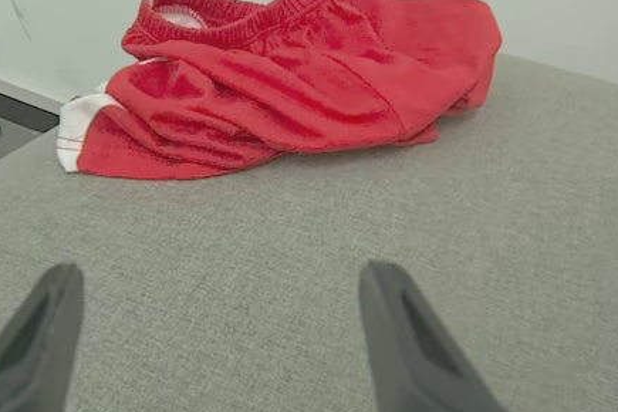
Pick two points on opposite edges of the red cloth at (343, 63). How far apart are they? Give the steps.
Real size ≈ 22.4 cm
Endpoints: (103, 89), (497, 47)
Size in pixels = sqrt((497 - 103)^2 + (89 - 47)^2) = 396 px
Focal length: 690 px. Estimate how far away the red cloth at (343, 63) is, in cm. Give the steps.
Depth = focal length * real size / size in pixels = 690 * 22.4 / 396 = 39.0 cm
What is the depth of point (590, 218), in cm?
32.5
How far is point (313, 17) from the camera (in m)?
0.433
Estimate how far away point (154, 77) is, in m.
0.371
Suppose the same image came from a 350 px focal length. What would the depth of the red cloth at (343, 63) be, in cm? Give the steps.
Depth = focal length * real size / size in pixels = 350 * 22.4 / 396 = 19.8 cm
